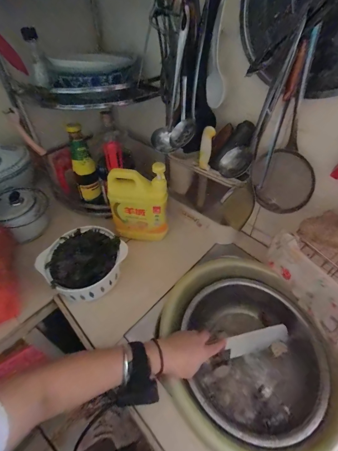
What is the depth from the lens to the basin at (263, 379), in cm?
52.9
